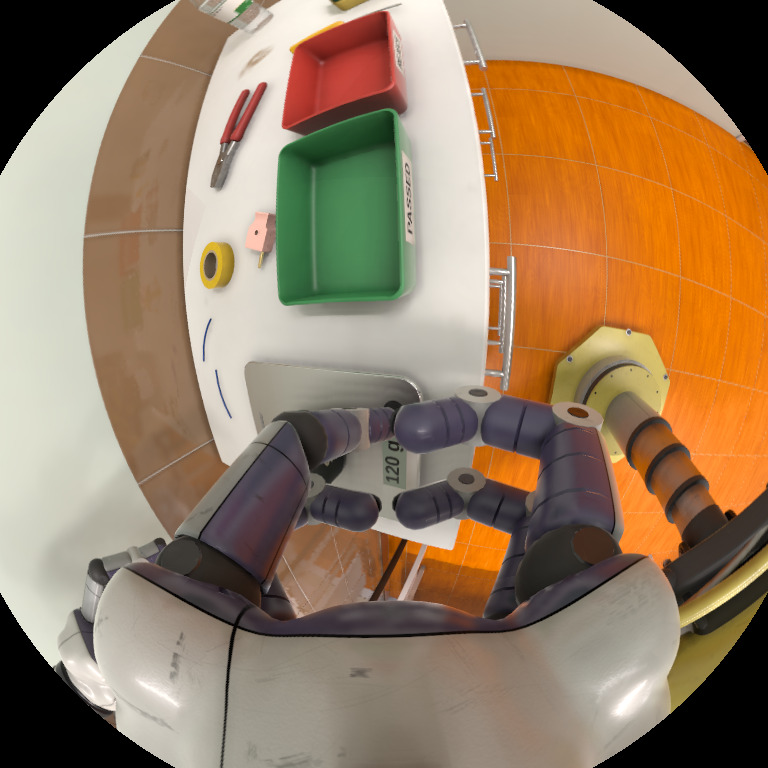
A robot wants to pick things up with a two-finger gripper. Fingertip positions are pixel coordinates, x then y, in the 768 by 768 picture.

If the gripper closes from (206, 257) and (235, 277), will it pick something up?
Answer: Yes

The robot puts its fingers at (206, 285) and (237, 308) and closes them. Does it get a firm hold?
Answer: No

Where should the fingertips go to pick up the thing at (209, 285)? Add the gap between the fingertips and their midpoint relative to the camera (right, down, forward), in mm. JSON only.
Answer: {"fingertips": [[219, 295], [222, 235]], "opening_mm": 82, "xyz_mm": [-214, -155, 273]}

